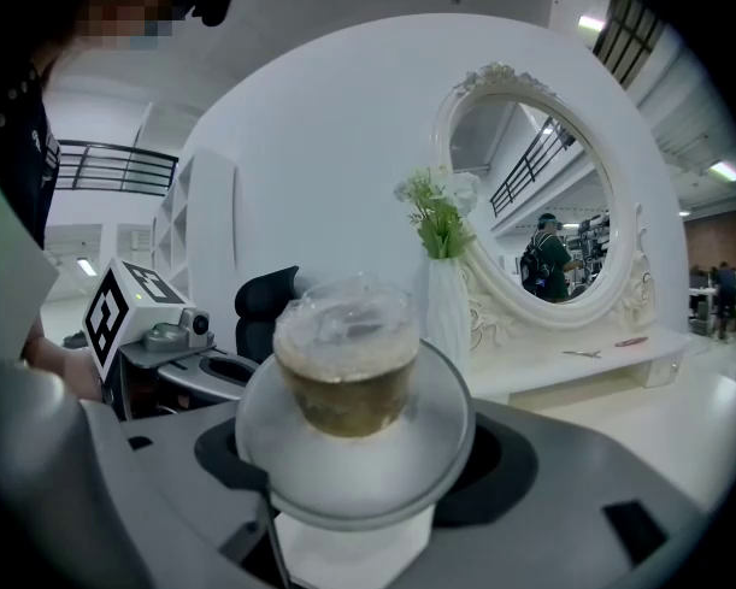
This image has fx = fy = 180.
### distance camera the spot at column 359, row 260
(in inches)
It's 21.1 in away.

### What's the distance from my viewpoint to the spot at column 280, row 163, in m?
Depth: 0.638 m.

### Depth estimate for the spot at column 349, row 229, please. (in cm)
53.9 cm or so.

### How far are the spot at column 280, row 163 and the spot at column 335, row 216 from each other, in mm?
It's about 422 mm.

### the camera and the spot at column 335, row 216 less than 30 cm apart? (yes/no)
No

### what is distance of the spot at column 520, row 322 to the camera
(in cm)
31.7 cm or so.

